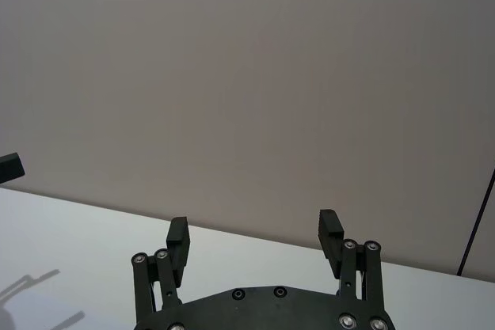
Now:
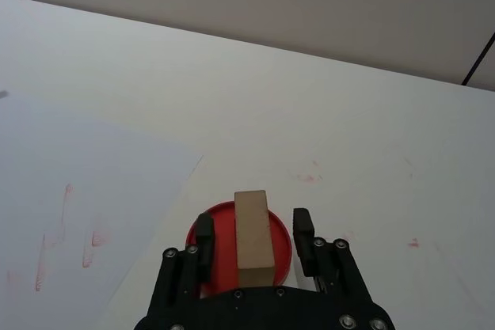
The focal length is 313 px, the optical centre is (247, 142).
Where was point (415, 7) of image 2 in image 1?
[404, 218]
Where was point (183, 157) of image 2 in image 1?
out of view
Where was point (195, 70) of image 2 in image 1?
[233, 276]
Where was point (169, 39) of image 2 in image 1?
[207, 243]
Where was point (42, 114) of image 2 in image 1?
out of view
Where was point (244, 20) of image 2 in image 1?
[268, 224]
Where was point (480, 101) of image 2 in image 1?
[476, 294]
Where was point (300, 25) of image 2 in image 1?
[315, 229]
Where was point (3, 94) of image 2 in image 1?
[76, 314]
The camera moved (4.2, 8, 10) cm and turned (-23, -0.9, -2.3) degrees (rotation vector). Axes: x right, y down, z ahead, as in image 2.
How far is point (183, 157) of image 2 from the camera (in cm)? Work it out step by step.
Match in image 1: out of view, so can't triangulate
Depth by eye ≈ 25.4 cm
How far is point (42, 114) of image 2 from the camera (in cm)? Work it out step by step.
Match in image 1: out of view, so can't triangulate
Depth by eye ≈ 27.7 cm
